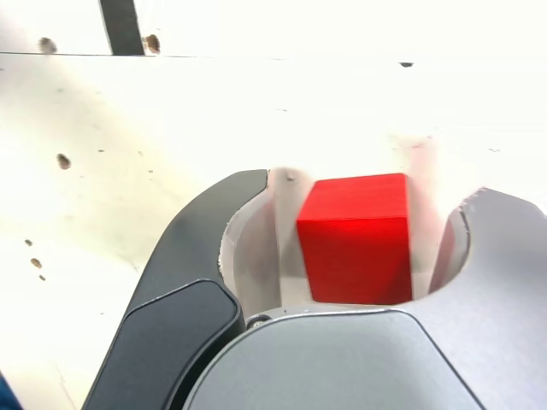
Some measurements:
Which one is closer to the lens, the spot at pixel (x=39, y=187) or the spot at pixel (x=200, y=18), in this image? Reply in plain English. -> The closer one is the spot at pixel (x=200, y=18).
Report the depth value at the spot at pixel (x=352, y=226). Reply in plain English. -> Close to 11.7 centimeters.
Tell which is farther away: the spot at pixel (x=534, y=30) or the spot at pixel (x=68, y=389). Reply in plain English. -> That would be the spot at pixel (x=68, y=389).
What is the direct line distance between the spot at pixel (x=352, y=226) and the spot at pixel (x=534, y=30)? Reply in plain English. -> 8.8 centimeters
